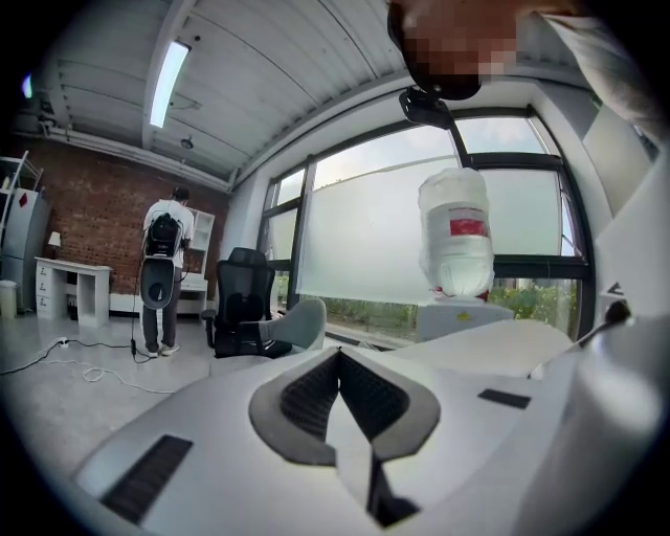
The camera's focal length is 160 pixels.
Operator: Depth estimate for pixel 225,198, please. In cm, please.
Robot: ~267.7 centimeters
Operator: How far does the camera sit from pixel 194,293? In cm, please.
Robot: ~228.3 centimeters
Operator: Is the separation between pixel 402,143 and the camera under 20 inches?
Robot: No
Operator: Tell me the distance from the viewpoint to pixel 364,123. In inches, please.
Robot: ~51.8 inches
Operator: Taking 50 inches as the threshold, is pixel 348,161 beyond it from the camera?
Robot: Yes
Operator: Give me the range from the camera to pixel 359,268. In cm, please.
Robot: ~138.7 centimeters
